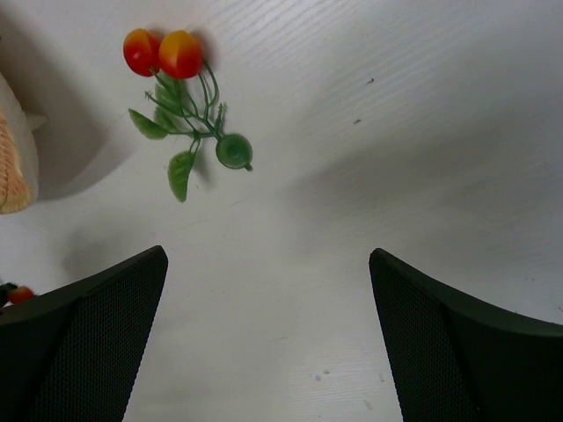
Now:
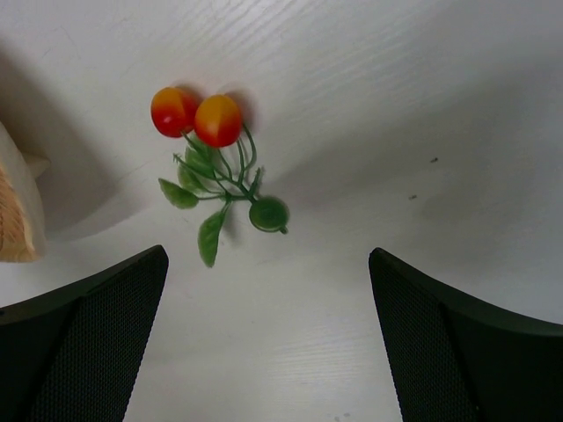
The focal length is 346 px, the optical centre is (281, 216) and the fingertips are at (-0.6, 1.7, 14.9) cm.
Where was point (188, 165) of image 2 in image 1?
[158, 102]
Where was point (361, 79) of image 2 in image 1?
[305, 18]
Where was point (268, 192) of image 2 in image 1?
[232, 130]
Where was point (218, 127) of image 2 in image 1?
[177, 58]
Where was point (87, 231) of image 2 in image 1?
[82, 186]
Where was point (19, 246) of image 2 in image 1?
[20, 197]
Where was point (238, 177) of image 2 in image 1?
[204, 114]
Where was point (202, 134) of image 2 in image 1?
[165, 66]
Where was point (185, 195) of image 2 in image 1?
[154, 127]
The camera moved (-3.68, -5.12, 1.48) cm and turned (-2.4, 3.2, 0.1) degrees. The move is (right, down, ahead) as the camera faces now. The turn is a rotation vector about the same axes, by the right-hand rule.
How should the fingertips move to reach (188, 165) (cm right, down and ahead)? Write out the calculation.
In image 1: (158, 102)
Lens distortion: small
With the camera's turn undone = (158, 102) rotated by (2.4, -3.2, -0.1) degrees = (133, 83)
Shift in y = 83 − 165 = -82 px
Pixels from centre = 83 − 216 = -133 px
Depth = (focal length × move down − pixels from centre × move ahead) / shift = (346 × (-5.12) − (-133) × 1.48) / (-82) = (-1771.52 − (-196.84)) / (-82) = -1574.68 / (-82) = 19.2 cm
Right of the camera = (x − centre x) × depth / focal length = (188 − 281) × 19.2 / 346 = -5.2 cm
Down from the camera = (y − centre y) × depth / focal length = (165 − 216) × 19.2 / 346 = -2.8 cm
From the fingertips = (right, down, depth) − fingertips = (-5.2, -2.8, 19.2) − (-0.6, 1.7, 14.9) = (-4.6, -4.5, 4.3) cm
Would the fingertips close on that exact spot? no
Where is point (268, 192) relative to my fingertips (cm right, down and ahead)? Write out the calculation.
In image 1: (232, 130)
Lens distortion: small
With the camera's turn undone = (232, 130) rotated by (2.4, -3.2, -0.1) degrees = (211, 114)
Shift in y = 114 − 192 = -78 px
Pixels from centre = 114 − 216 = -102 px
Depth = (focal length × move down − pixels from centre × move ahead) / shift = (346 × (-5.12) − (-102) × 1.48) / (-78) = (-1771.52 − (-150.96)) / (-78) = -1620.56 / (-78) = 20.8 cm
Right of the camera = (x − centre x) × depth / focal length = (268 − 281) × 20.8 / 346 = -0.8 cm
Down from the camera = (y − centre y) × depth / focal length = (192 − 216) × 20.8 / 346 = -1.4 cm
From the fingertips = (right, down, depth) − fingertips = (-0.8, -1.4, 20.8) − (-0.6, 1.7, 14.9) = (-0.2, -3.1, 5.9) cm
Would the fingertips close on that exact spot? no
